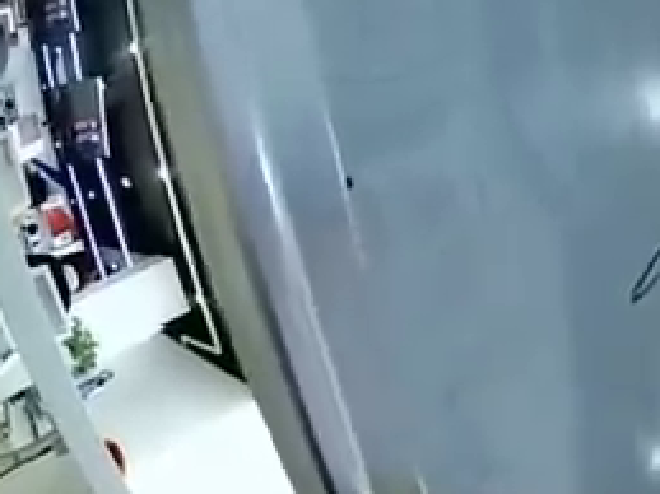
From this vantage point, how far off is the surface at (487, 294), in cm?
Around 9.2 centimetres
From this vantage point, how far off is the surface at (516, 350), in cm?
Around 9.8 centimetres
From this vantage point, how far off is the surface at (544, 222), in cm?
Around 10.2 centimetres
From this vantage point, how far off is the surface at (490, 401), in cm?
Around 9.4 centimetres
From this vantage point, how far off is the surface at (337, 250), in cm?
Around 7.2 centimetres
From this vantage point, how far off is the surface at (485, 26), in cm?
Around 9.1 centimetres
